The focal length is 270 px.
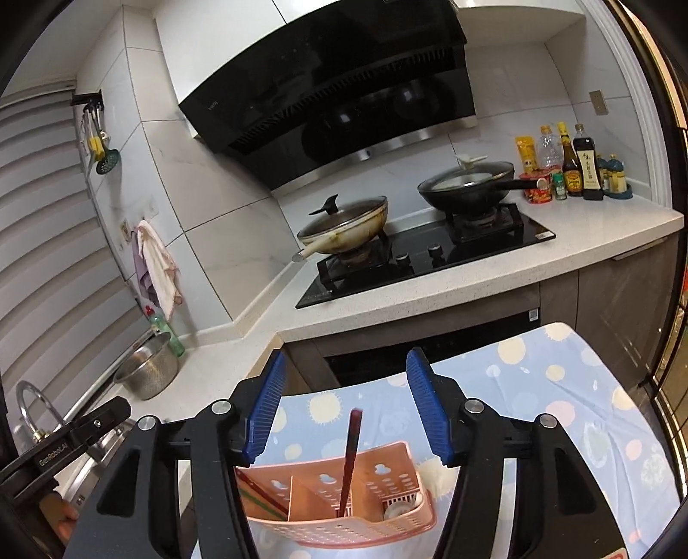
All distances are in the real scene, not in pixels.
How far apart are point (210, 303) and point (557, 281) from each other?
0.929 meters

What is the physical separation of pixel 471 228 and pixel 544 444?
78.9 centimetres

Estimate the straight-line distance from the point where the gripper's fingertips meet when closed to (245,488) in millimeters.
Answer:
218

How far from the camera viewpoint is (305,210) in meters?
1.135

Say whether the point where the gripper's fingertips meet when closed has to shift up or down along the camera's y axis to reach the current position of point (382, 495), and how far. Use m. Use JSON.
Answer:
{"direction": "down", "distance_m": 0.206}

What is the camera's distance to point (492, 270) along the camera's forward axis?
525mm

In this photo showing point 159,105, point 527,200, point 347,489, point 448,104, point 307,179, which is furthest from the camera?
point 307,179

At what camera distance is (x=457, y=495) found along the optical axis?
0.045 metres

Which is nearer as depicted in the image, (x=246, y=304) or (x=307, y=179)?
(x=246, y=304)

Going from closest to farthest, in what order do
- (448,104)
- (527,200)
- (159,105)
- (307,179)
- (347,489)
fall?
1. (347,489)
2. (159,105)
3. (448,104)
4. (527,200)
5. (307,179)

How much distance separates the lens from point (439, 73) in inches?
23.86

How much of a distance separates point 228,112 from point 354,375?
0.897m

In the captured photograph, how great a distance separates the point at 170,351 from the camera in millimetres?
690

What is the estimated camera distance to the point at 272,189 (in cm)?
104.5

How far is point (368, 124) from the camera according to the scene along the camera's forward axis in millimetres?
808

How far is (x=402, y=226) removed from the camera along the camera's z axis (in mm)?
1050

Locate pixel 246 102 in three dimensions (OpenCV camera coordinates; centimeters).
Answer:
(-30.2, -56.6, 62.6)

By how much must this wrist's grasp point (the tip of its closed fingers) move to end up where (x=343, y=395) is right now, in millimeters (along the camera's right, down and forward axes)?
(-5, 149, 310)

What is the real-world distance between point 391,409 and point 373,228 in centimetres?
53.2

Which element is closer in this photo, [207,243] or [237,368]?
[237,368]

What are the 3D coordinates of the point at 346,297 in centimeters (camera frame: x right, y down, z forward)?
(0.2, 2.2, 71.0)

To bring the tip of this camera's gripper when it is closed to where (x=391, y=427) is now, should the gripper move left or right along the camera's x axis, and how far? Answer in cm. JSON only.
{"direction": "right", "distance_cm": 6.8}

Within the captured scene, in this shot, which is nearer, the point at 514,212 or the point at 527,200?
the point at 514,212

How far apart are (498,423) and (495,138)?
111.7 cm

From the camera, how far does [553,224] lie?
0.573 metres

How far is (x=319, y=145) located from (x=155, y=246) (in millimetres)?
660

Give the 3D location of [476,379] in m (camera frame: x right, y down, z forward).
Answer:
(0.208, 0.144, 0.371)
